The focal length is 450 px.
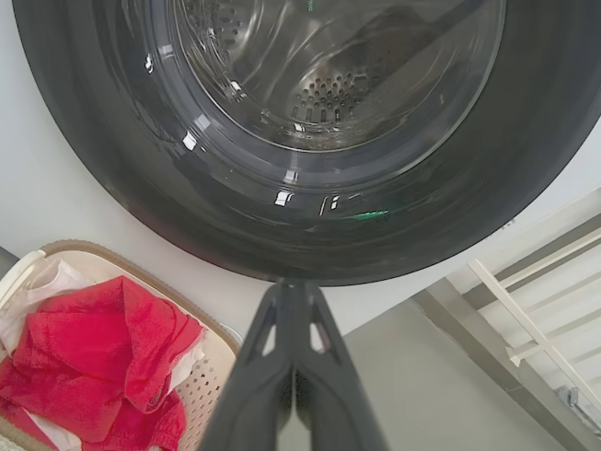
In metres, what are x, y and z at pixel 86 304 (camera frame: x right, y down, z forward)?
(-0.219, 0.082, 0.458)

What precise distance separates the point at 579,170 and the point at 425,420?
2.832 feet

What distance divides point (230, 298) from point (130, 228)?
0.476ft

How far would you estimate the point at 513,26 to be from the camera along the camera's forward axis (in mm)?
352

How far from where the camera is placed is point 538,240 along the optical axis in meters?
1.563

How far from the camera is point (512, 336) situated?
5.551 ft

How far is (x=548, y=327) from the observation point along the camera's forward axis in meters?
1.645

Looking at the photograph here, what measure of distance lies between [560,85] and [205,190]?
1.056 ft

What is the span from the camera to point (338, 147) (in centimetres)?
46.7

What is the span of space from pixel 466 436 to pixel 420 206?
1.053m

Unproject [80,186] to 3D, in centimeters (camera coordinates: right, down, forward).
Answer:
(-23.5, -4.2, 47.7)

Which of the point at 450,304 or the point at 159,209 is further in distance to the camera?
the point at 450,304

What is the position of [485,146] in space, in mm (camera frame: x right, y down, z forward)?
(164, -69, 399)

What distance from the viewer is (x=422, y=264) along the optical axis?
1.511 ft

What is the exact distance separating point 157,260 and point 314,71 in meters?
0.276

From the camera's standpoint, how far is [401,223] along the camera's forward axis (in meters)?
0.443

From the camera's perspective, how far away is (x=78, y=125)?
0.403m

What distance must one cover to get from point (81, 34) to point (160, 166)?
128mm

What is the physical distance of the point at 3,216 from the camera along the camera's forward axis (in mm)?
509

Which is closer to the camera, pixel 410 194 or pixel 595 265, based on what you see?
pixel 410 194

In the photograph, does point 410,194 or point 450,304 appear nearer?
point 410,194
